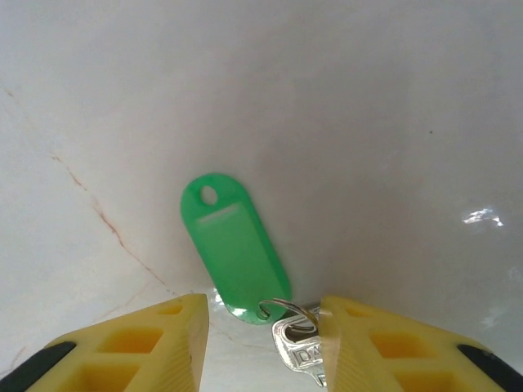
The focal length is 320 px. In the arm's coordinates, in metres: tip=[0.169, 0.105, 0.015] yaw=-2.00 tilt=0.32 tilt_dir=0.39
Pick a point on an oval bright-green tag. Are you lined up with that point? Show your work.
Oval bright-green tag: pixel (234, 248)
Where the gripper would land: (265, 308)
Offset right in the picture: about -0.009 m
Offset up in the picture: about 0.019 m
Picture right, in the arm's axes = (cos(yaw), sin(yaw)) = (cos(-2.00), sin(-2.00)) = (-0.416, -0.909)
Picture up, in the arm's axes = (-sin(yaw), cos(yaw)) = (0.909, -0.416)
Move = offset right * picture right + offset up * picture up = -0.009 * (-0.416, -0.909) + 0.019 * (0.909, -0.416) = (0.021, 0.000) m
Target = tip + move = (0.169, 0.105) + (0.021, 0.000) = (0.190, 0.105) m
Distance to move = sqrt(0.021^2 + 0.000^2) = 0.021 m
Lined up (within 0.02 m)? 0.021 >= 0.02, so no
